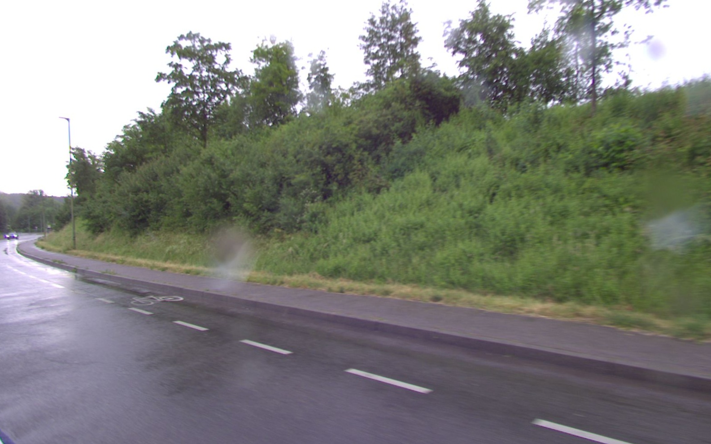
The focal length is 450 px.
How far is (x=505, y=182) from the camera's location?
11.4 meters

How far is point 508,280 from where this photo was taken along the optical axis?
8139 mm

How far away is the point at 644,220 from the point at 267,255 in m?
9.90

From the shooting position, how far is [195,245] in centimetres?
1793

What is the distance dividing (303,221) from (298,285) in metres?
4.41

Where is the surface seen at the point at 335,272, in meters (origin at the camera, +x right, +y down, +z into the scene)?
(-0.48, 1.20, 10.96)

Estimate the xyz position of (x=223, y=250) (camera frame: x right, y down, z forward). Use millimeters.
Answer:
(-4897, 1014, 16572)

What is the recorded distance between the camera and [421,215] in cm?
1127

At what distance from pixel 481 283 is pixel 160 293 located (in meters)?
7.80

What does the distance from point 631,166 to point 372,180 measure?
7.55 meters

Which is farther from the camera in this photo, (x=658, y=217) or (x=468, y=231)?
(x=468, y=231)

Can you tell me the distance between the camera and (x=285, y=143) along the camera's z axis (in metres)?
18.7

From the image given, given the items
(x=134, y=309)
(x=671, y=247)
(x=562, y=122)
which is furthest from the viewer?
(x=134, y=309)

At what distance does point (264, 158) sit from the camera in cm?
1916

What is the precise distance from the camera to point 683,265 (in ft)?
23.1

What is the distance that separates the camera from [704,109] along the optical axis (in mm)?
10601

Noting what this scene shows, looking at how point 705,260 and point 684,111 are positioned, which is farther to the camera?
point 684,111

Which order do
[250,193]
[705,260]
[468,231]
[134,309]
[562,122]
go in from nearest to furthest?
[705,260], [468,231], [562,122], [250,193], [134,309]

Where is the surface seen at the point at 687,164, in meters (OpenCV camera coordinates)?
(7.08, -1.18, 9.50)

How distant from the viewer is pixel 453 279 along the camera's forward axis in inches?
352

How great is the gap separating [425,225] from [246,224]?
23.2 feet

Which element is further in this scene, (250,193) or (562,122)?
(250,193)

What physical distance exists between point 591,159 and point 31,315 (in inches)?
483
